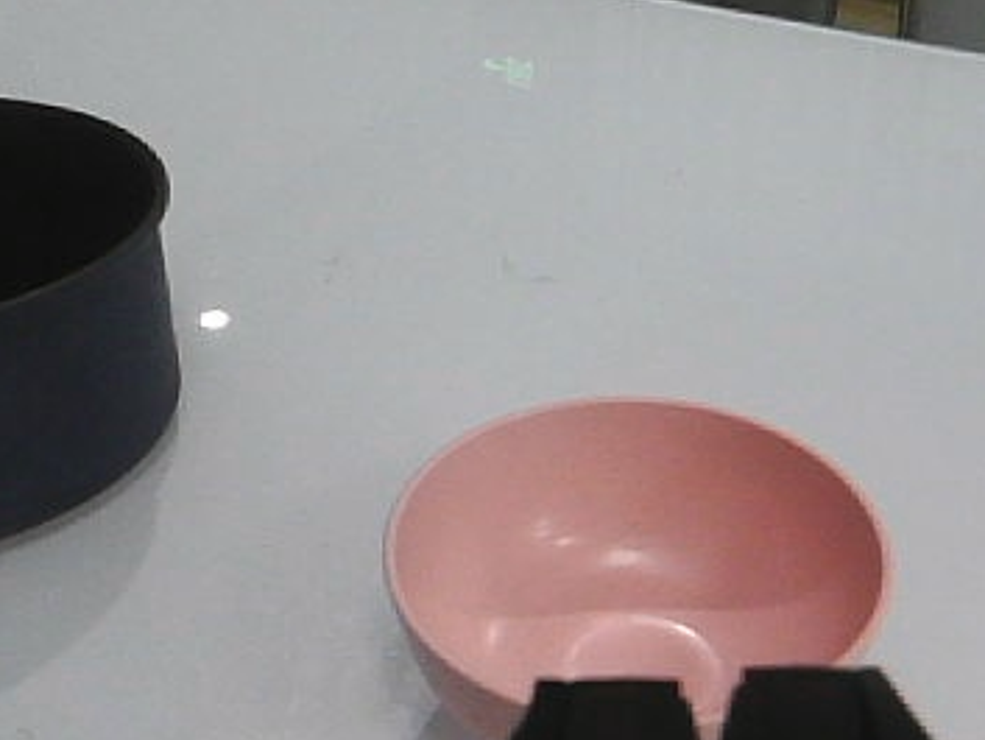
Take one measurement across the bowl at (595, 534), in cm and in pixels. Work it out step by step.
Physical size: about 13.0 cm
Edges: (386, 572), (888, 572)
Size in pixels = 888 - 386 = 502 px
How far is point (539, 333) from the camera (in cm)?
55.6
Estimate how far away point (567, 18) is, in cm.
87.7
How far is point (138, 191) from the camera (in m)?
0.486
